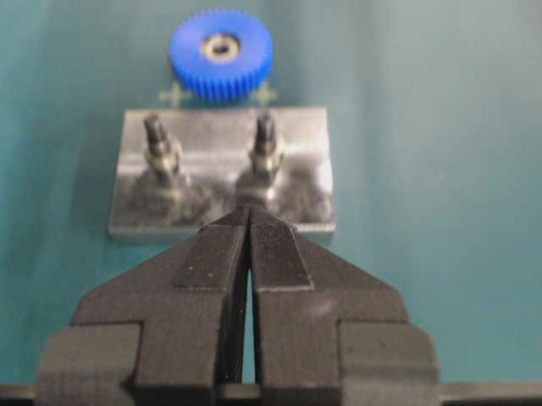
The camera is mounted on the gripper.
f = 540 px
Report the depth value at the gear at column 221, row 55. Report lengths in inches. Return JSON. -> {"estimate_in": 14.9}
Would you say the spot at column 434, row 84 or the spot at column 325, row 181 is farther from the camera? Return JSON. -> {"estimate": "spot at column 434, row 84"}
the camera and the plate at column 212, row 143 less than 32 inches apart? Return JSON. -> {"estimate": true}
what is distance of the spot at column 52, row 153 to the camera
Report lengths in inches. Return JSON. -> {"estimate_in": 14.3}
Ranking the spot at column 45, row 162 and the spot at column 472, row 334 by distance from the camera, which comes out farther? Return JSON. -> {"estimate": "spot at column 45, row 162"}
Is the separation between the spot at column 247, row 46 and the camera under 30 inches? Return JSON. -> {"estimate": true}
What's the distance to the spot at column 519, row 368 from the camera position, in inches? Return JSON. -> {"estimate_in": 11.3}
